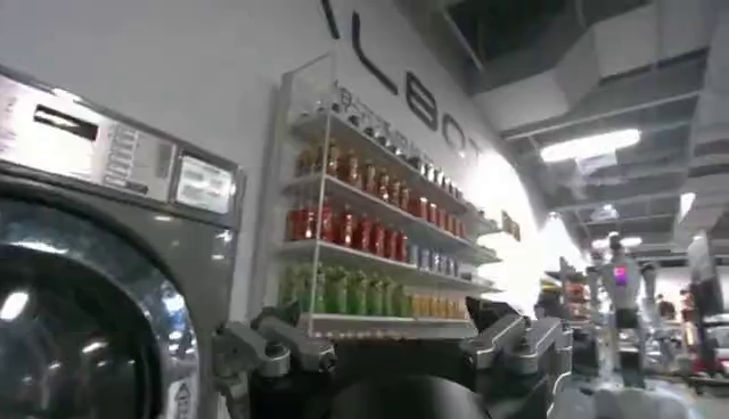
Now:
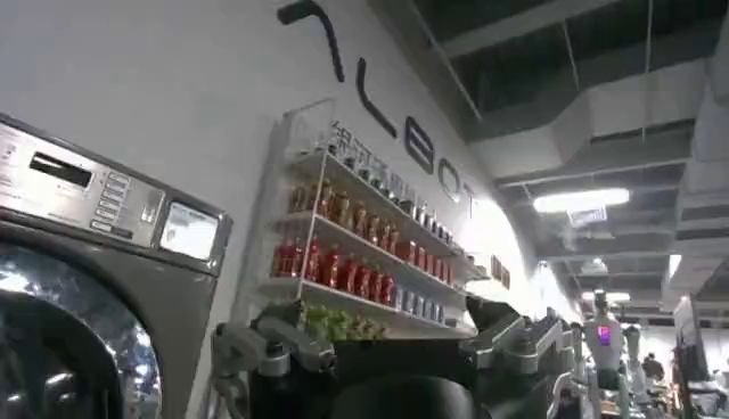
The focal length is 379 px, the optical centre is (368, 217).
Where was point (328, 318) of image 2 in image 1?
[347, 278]
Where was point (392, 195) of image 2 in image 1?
[399, 152]
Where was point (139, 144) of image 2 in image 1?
[138, 116]
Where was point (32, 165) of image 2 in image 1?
[36, 118]
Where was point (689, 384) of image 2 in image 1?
[704, 318]
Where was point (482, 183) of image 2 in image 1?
[487, 137]
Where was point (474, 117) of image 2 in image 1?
[475, 68]
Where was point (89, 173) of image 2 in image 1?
[96, 127]
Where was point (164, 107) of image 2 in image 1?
[159, 76]
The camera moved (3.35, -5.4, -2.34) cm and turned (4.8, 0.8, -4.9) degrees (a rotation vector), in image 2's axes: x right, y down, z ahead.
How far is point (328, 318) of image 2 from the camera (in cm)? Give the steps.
Same point in image 1: (347, 278)
Lens distortion: small
With the camera's turn undone = (347, 278) rotated by (-4.8, -0.8, 4.9) degrees = (335, 309)
Shift in y = 309 - 318 = -9 px, too small to triangulate
Depth ~ 189.4 cm
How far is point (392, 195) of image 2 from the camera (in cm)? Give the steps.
Same point in image 1: (399, 152)
Lens distortion: small
With the camera's turn undone = (399, 152) rotated by (-4.8, -0.8, 4.9) degrees = (397, 187)
Shift in y = 187 - 195 = -8 px, too small to triangulate
Depth ~ 238.5 cm
